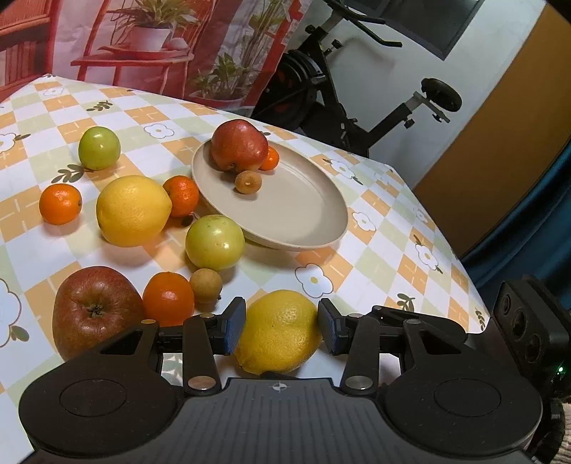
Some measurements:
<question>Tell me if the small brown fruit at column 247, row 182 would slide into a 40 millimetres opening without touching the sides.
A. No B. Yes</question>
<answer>B</answer>
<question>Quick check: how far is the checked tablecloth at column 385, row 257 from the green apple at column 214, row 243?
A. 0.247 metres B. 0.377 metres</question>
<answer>A</answer>
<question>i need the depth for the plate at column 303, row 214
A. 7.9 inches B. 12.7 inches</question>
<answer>B</answer>
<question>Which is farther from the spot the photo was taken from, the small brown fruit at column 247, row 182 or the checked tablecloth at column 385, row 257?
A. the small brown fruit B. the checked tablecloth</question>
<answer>B</answer>
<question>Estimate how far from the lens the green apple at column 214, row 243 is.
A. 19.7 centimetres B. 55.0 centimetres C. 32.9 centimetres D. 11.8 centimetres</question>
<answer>A</answer>
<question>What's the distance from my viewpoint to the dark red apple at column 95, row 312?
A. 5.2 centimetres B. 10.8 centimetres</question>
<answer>B</answer>
